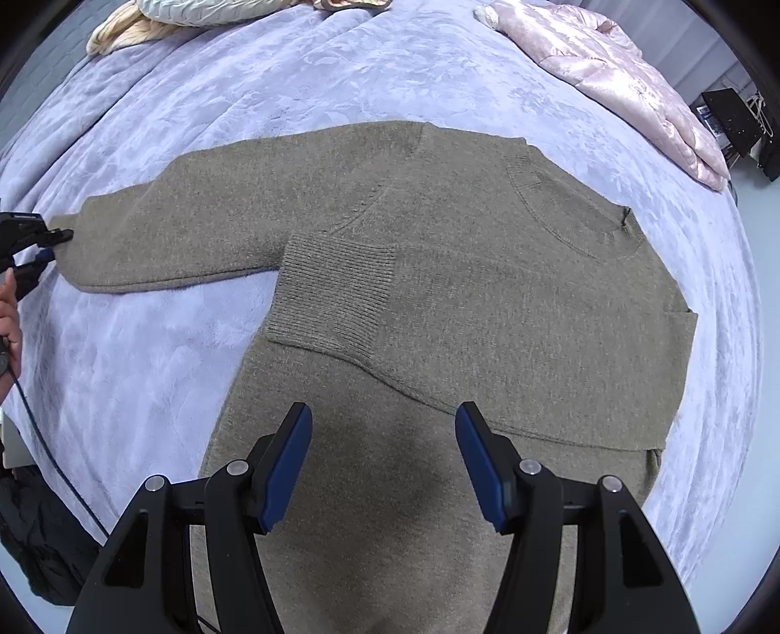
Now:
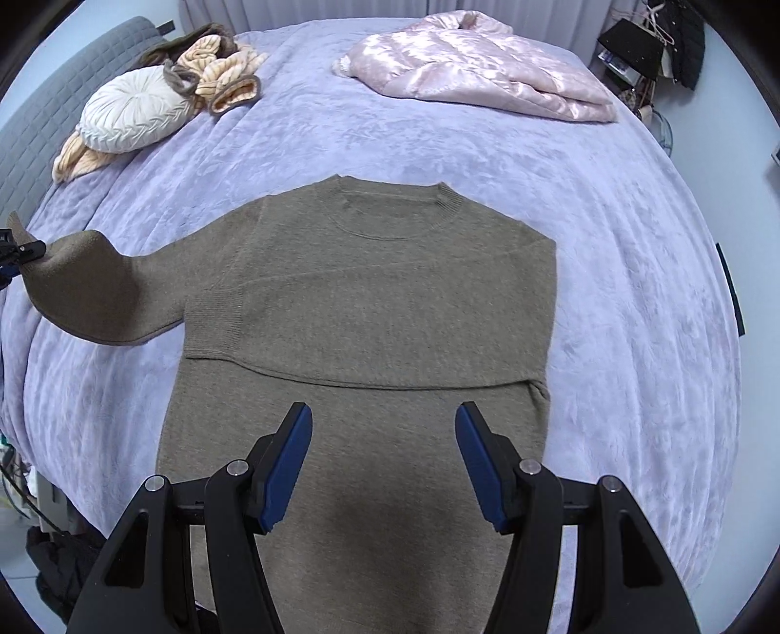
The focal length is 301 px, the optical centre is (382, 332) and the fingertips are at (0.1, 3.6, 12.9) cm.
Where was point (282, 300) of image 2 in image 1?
[456, 289]
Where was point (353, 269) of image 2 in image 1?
[551, 279]
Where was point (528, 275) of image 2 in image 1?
[679, 345]
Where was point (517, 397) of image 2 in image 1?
[641, 460]
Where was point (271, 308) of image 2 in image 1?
[437, 297]
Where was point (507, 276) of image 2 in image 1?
[663, 338]
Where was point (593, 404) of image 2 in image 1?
[674, 472]
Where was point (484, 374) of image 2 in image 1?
[635, 439]
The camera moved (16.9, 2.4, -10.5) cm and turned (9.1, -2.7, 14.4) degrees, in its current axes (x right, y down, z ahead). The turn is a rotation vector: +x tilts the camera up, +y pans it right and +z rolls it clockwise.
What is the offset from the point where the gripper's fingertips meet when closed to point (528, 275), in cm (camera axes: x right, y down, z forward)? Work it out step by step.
Same point in image 1: (679, 345)
Lens distortion: too large to triangulate
Depth ≈ 30.9 cm
Right of the camera ≈ 16.5 cm
Down from the camera ≈ -6.5 cm
From the fingertips = (right, down, depth) - fingertips = (16.5, -6.5, 30.9) - (0.1, 3.6, 12.9) = (16.4, -10.1, 18.0) cm
Would closing now pinch that exact spot? no
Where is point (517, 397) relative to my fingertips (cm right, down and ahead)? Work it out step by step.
Same point in image 1: (641, 460)
Lens distortion: too large to triangulate
Depth ≈ 27.1 cm
Right of the camera ≈ 13.4 cm
Down from the camera ≈ 6.4 cm
From the fingertips = (right, down, depth) - fingertips = (13.4, 6.4, 27.1) - (0.1, 3.6, 12.9) = (13.3, 2.8, 14.2) cm
Would closing now pinch that exact spot? no
